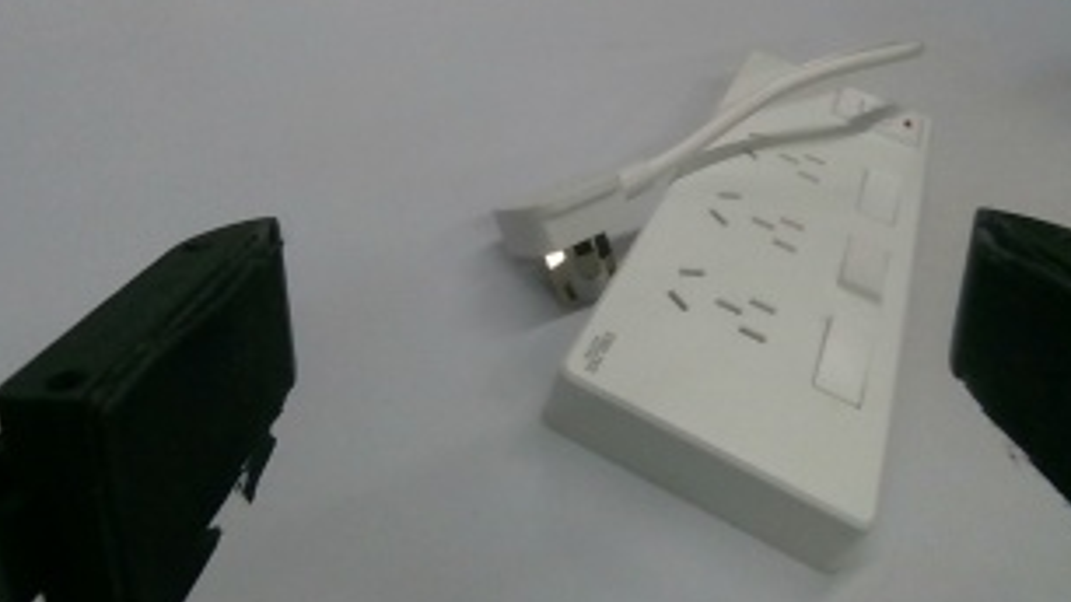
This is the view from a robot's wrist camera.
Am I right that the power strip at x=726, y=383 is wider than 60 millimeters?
yes

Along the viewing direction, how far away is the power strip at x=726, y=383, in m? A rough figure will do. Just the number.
0.21

